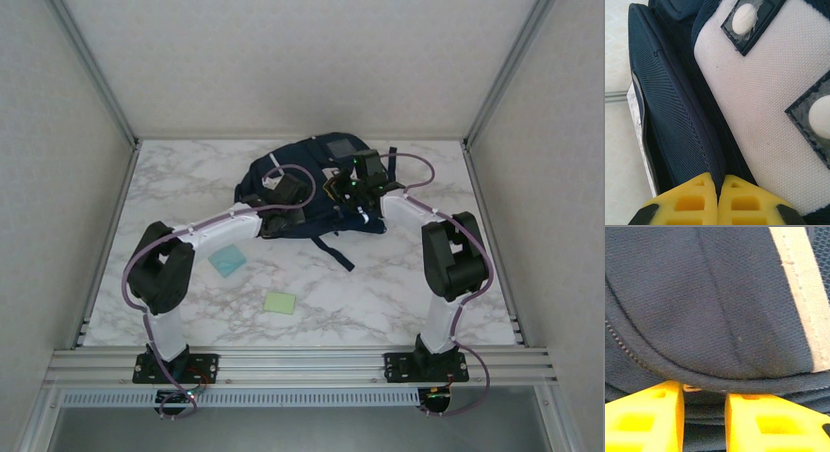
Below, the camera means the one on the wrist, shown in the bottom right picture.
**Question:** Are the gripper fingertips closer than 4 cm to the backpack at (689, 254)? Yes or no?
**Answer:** no

